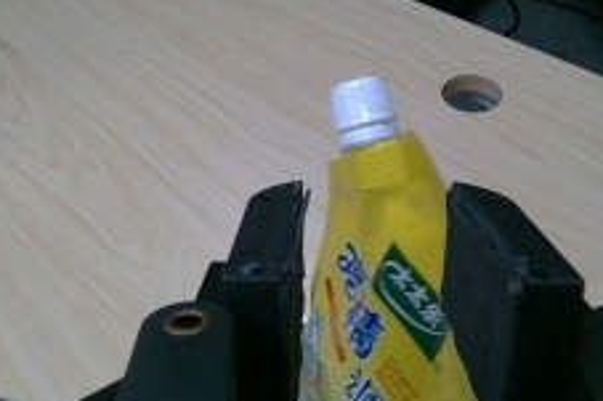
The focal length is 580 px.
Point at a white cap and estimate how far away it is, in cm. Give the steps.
Position in the image: (362, 112)
Edges: (356, 81), (371, 143)
Size in pixels = sqrt((371 - 356)^2 + (143 - 81)^2) = 64 px
Physical size ≈ 2.1 cm
Distance from the camera = focal length * physical size / size in pixels = 580 * 2.1 / 64 = 19.0 cm
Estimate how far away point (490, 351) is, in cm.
8.1
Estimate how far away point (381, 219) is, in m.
0.179
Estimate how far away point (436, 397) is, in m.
0.162
